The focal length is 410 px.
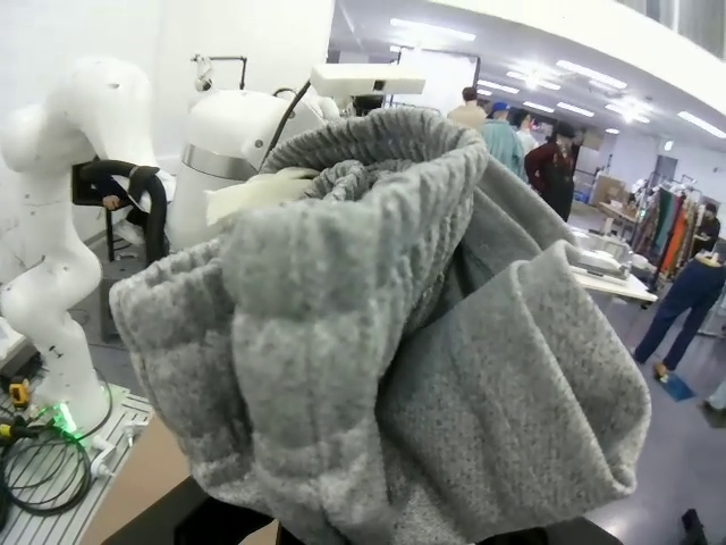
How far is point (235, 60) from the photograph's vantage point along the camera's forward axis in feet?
7.054

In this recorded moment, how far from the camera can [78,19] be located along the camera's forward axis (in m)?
2.120

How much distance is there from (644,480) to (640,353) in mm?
1312

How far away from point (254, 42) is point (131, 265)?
252.5cm

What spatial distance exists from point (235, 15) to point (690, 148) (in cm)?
646.3

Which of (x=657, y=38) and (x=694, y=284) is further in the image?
(x=657, y=38)

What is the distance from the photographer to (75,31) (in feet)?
7.018

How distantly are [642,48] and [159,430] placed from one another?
4.430m

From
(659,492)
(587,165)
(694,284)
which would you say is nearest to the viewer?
(659,492)

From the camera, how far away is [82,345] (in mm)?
718

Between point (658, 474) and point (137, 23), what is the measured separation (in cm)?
524.9

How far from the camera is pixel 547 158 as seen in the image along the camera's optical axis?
11.083 ft

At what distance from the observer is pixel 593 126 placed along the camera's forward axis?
17.868 feet

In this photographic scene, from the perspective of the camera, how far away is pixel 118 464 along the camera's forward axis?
2.302 feet

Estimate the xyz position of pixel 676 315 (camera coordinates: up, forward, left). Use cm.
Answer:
(-23.3, 230.3, -222.8)

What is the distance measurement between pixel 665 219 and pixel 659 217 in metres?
0.072

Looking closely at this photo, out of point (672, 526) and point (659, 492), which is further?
point (659, 492)

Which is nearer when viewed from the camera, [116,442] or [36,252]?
[36,252]

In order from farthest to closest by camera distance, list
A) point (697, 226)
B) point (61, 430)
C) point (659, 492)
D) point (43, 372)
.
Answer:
point (697, 226) → point (659, 492) → point (43, 372) → point (61, 430)

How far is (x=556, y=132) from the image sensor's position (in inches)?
134.53

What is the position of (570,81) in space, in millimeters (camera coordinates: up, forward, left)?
(2830, 4783, -2920)

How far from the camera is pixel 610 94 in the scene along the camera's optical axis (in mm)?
4716

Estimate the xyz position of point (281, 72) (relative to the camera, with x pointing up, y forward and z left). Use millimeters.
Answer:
(2039, 3579, 786)
